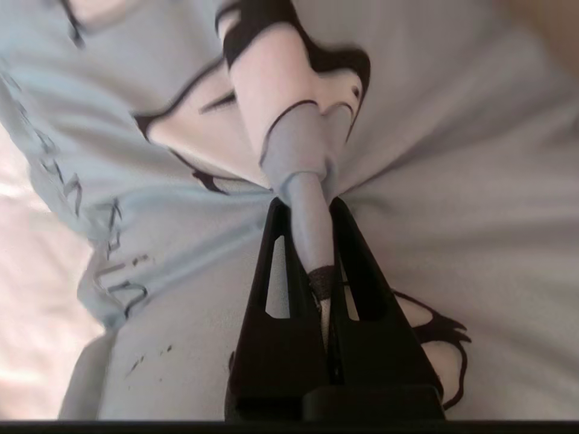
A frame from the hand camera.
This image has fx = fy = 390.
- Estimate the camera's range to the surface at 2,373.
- 355 mm.
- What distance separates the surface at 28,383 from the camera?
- 354 mm.
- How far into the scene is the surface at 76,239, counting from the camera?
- 376 mm.
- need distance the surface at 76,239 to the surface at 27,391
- 147 mm.
